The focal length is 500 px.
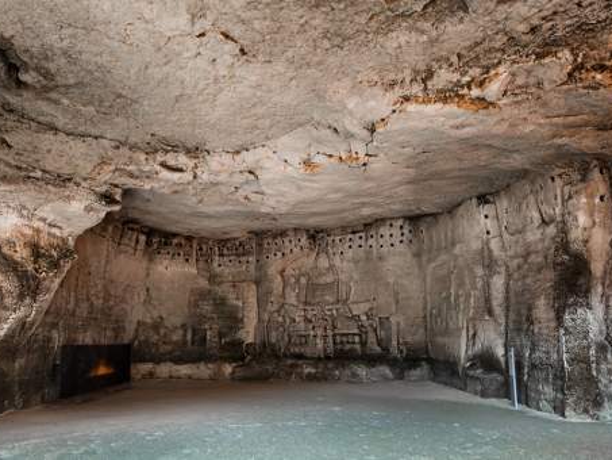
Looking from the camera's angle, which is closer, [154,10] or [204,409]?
[154,10]

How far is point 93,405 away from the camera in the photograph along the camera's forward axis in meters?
7.53

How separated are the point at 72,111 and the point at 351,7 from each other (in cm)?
329

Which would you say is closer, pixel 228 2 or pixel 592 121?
pixel 228 2

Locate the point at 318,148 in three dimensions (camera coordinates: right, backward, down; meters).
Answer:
(0.15, -6.61, -1.07)

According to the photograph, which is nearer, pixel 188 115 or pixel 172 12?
pixel 172 12

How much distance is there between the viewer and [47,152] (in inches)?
240

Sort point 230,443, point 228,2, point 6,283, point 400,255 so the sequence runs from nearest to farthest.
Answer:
1. point 228,2
2. point 230,443
3. point 6,283
4. point 400,255

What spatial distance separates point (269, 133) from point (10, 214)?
379 cm

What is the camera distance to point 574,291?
20.6 feet

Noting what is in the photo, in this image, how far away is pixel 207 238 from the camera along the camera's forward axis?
11880 mm

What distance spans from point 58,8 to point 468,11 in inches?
125

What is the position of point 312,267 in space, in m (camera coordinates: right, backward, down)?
(0.14, -11.45, 0.84)

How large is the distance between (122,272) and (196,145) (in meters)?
4.98

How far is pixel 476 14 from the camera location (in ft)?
13.4

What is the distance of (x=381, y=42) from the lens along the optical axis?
175 inches

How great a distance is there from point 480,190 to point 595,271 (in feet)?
7.94

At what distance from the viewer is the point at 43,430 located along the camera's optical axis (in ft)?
18.2

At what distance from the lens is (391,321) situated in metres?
10.6

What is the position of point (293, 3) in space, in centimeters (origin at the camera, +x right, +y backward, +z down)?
(-10, -385, -173)

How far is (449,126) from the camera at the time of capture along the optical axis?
5759 mm

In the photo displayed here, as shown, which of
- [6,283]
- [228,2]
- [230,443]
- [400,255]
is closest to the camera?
[228,2]

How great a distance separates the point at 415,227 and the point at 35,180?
7.06 m
